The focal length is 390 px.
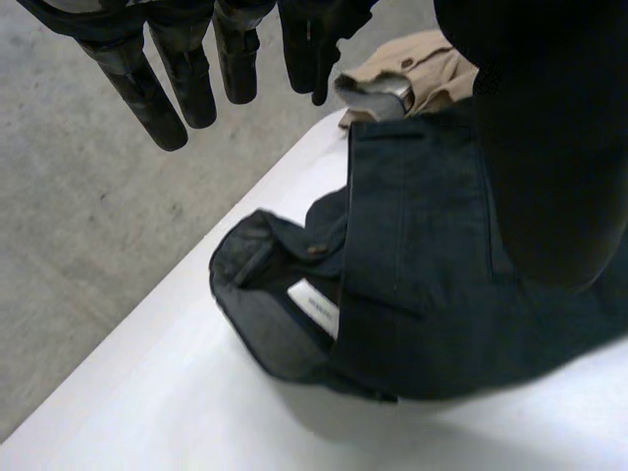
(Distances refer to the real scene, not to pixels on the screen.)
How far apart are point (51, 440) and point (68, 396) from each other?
66mm

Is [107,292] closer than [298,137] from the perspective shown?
Yes

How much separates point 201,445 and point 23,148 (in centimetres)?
48.6

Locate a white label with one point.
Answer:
[317, 302]

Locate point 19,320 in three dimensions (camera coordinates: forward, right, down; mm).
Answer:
(540, -419, 116)

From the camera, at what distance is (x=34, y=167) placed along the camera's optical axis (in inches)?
21.93

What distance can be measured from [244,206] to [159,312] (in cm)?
25.4

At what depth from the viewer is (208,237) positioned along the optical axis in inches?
28.18

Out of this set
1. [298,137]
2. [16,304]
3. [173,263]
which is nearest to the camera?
[16,304]

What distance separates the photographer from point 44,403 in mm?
538

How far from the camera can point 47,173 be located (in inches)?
22.32

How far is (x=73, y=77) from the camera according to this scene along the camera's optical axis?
0.592 meters

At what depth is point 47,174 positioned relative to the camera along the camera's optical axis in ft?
1.860

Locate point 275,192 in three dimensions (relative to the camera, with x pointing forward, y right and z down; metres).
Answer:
(0.705, -0.073, -0.084)

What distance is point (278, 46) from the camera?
85.7 centimetres

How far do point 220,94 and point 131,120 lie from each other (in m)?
0.185

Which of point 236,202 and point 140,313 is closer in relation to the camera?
point 140,313

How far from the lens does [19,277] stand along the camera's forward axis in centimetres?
54.2
